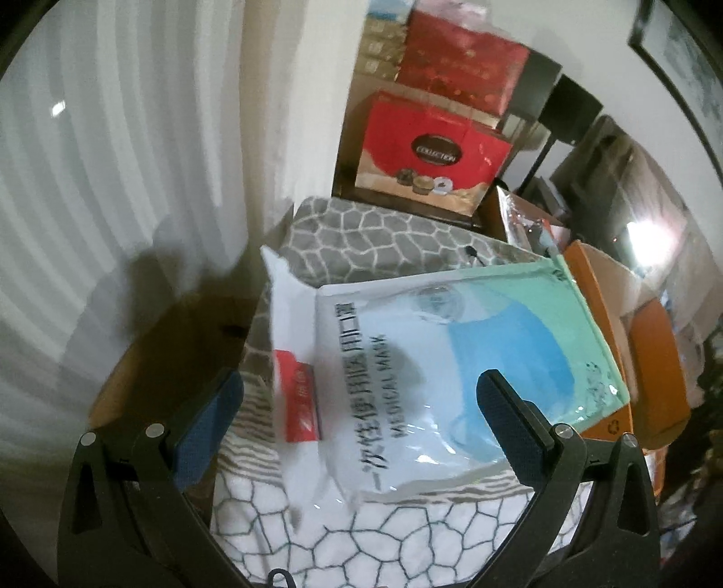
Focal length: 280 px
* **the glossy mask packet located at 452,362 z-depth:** 0.144 meters
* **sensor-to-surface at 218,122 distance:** 0.219 meters
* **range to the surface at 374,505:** 0.163 meters
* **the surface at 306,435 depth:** 0.130 meters
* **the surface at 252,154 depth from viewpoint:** 0.265 meters
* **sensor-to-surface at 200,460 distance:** 0.064 meters
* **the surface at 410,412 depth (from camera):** 0.129 meters
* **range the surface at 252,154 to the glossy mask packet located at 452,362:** 0.280 meters
